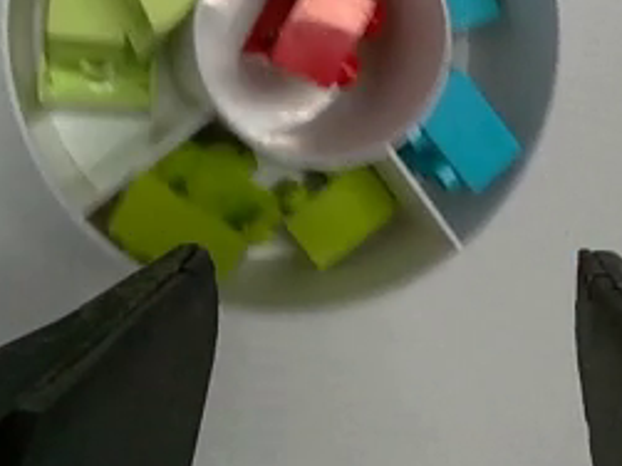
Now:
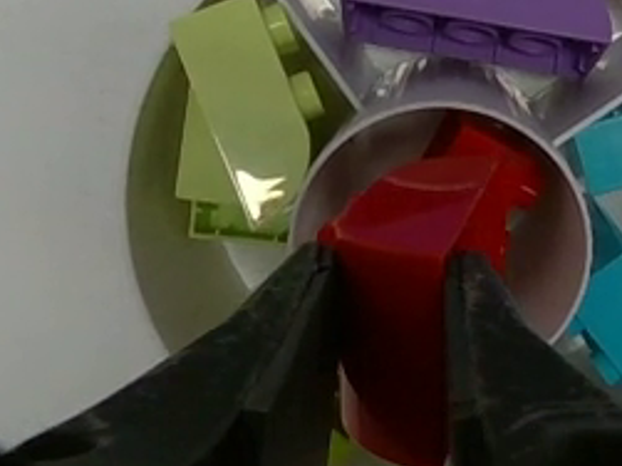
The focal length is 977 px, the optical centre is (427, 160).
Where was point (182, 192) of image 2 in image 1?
[50, 26]
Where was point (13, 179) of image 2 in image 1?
out of view
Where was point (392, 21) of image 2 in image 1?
out of view
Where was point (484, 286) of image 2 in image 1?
on the gripper
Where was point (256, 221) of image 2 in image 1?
[159, 21]
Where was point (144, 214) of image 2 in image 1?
[18, 47]
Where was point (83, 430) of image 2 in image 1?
on the gripper
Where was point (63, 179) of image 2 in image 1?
out of view
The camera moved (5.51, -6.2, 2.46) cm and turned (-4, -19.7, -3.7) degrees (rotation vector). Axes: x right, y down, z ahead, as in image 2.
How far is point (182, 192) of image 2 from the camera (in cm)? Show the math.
Match in image 1: (50, 26)
Lens distortion: small
Without the rotation = (50, 26) rotated by (4, 19.7, 3.7) degrees = (412, -46)
Disparity in y = -46 - 192 = -238 px
Pixels from centre = -46 - 160 = -206 px
Depth = (focal length · move down - pixels from centre · move ahead) / disparity = (977 · (-6.2) - (-206) · 2.46) / (-238) = (-6057.4 - (-506.76)) / (-238) = -5550.64 / (-238) = 23.3 cm
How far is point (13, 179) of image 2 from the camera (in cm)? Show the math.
Match in image 1: out of view, so can't triangulate
Depth by eye ≈ 32.0 cm
